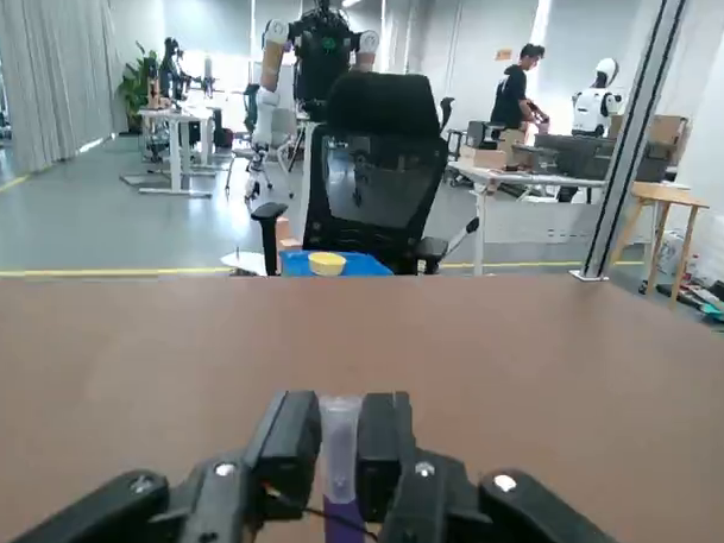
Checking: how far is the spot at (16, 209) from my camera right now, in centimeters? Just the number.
359.8
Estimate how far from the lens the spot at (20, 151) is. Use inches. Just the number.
176.9
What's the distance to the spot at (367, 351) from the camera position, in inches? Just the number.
24.2
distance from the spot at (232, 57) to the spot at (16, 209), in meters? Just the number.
3.145
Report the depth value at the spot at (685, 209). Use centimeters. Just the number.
340.0
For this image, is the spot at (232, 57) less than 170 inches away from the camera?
nope
